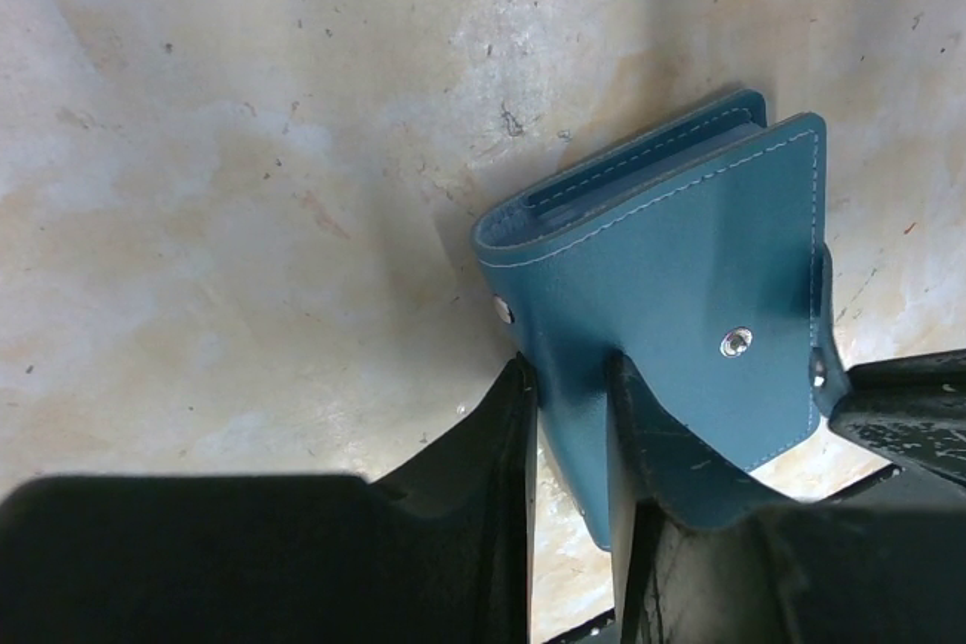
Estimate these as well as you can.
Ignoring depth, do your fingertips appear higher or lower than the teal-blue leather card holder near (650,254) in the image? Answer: lower
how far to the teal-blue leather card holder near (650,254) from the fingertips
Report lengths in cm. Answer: 3.5
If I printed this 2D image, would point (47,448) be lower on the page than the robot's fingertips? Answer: yes
